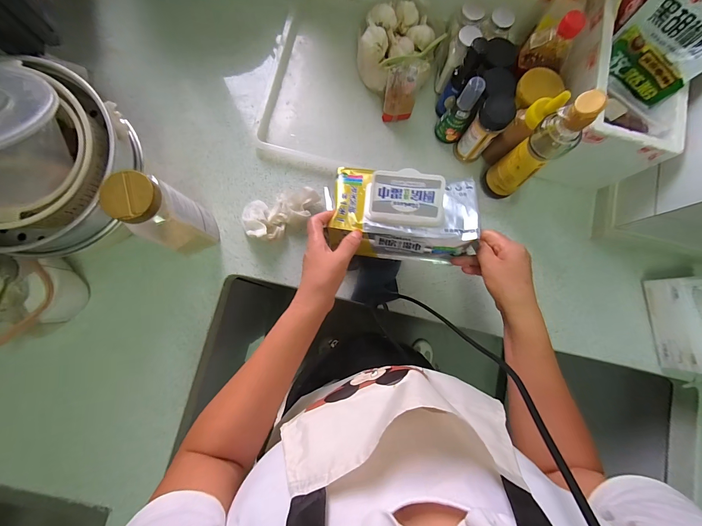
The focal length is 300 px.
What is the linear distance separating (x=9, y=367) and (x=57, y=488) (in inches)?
8.66

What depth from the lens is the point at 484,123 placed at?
19.75 inches

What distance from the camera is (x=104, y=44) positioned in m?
0.601

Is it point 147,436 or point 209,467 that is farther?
point 147,436

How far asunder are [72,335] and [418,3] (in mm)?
870

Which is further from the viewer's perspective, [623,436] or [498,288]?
[623,436]

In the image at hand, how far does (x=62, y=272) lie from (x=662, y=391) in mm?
1203

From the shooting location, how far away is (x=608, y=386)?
2.583 feet

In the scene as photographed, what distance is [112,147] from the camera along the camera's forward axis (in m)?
0.409

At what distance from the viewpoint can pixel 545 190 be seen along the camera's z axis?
2.015ft

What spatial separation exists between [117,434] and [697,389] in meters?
1.052

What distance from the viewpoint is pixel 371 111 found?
0.618 m

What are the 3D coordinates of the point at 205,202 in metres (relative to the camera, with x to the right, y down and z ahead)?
(-0.277, -0.115, 0.578)

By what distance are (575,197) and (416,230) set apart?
0.430 meters

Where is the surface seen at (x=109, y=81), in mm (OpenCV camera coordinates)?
(-475, -357, 597)

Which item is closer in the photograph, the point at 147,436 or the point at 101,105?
the point at 101,105

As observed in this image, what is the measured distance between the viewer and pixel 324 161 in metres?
0.601

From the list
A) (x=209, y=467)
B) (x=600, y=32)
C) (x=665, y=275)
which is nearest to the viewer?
(x=209, y=467)

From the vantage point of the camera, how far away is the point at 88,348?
0.541 meters

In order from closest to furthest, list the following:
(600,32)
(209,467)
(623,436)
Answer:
(209,467), (600,32), (623,436)

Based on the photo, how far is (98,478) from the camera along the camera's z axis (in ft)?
1.651

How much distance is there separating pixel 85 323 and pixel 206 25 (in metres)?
0.628

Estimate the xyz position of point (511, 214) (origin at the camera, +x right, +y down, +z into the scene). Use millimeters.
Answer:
(318, -96, 603)
